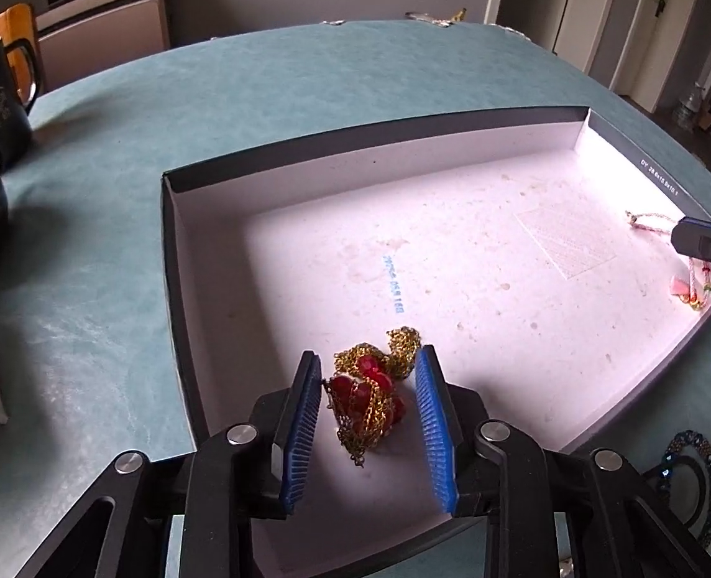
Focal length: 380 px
Q1. Can you tell how far the shallow box lid @ (x=171, y=242) is from the camera?
1. 13.9 centimetres 2. 7.6 centimetres 3. 4.2 centimetres 4. 2.3 centimetres
A1. 1.

Q2. Which lies at a shorter distance from the camera: the spot at pixel (x=220, y=410) or the spot at pixel (x=179, y=111)?
1. the spot at pixel (x=179, y=111) 2. the spot at pixel (x=220, y=410)
A2. 2.

Q3. I need the actual distance from the spot at pixel (x=220, y=410) to the shallow box lid @ (x=171, y=242), not the on-screen one.
1. 6.8 centimetres 2. 3.8 centimetres 3. 2.2 centimetres
A3. 1.

Q4. From where this photo was taken, how far away is the spot at pixel (x=442, y=545)?
1. 10.9 centimetres 2. 43.8 centimetres 3. 21.9 centimetres 4. 5.5 centimetres
A4. 1.

Q5. At what distance from the camera does the spot at pixel (x=297, y=31) appear?
1. 82.3 centimetres 2. 357.0 centimetres 3. 171.4 centimetres 4. 39.5 centimetres
A5. 4.

Q6. depth of the spot at pixel (x=102, y=204)
1. 42.0 centimetres 2. 20.1 centimetres
A6. 2.

